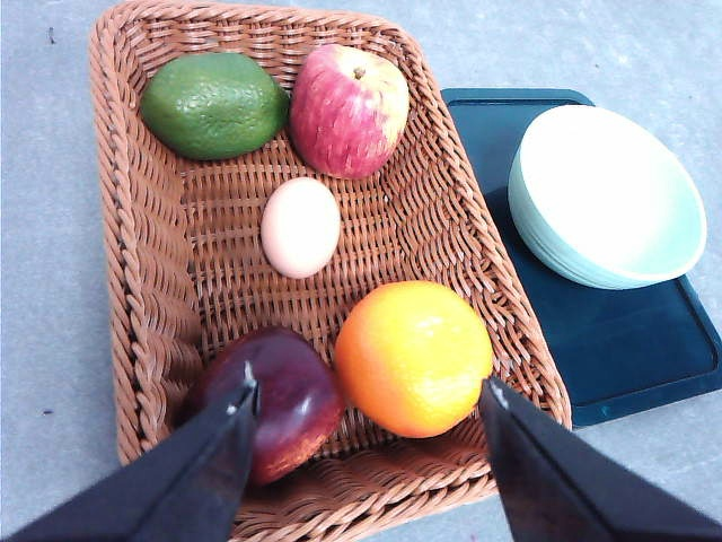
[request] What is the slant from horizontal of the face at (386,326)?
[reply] 25°
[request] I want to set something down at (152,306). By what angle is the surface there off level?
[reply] 69°
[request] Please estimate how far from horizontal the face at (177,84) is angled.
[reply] 24°
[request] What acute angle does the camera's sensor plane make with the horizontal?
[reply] 31°
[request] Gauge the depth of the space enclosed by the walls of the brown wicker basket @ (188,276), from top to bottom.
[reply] 5.5 centimeters
